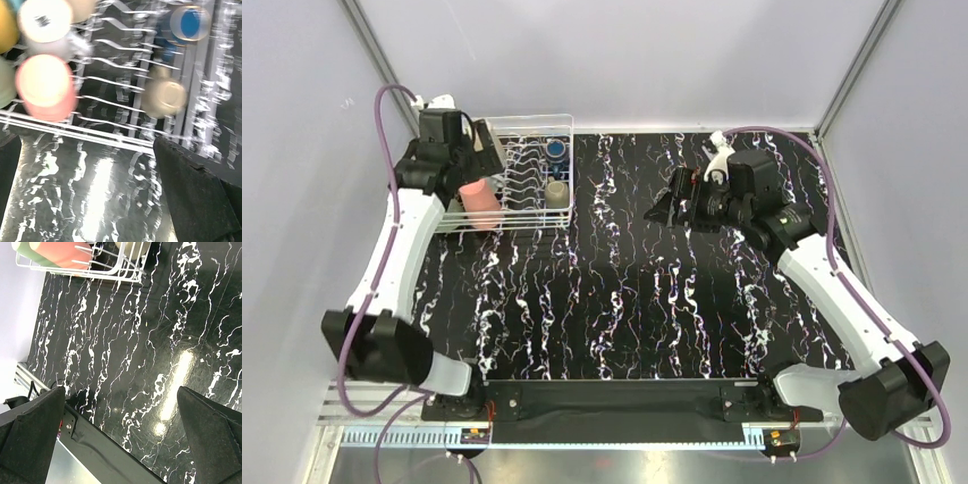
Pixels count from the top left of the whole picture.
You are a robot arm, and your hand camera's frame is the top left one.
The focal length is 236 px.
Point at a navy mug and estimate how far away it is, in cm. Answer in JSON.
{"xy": [188, 22], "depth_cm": 34.3}
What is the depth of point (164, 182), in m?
0.133
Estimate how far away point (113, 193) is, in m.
0.413
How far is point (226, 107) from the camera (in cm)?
45.2
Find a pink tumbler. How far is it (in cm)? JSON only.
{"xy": [46, 86], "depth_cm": 25.5}
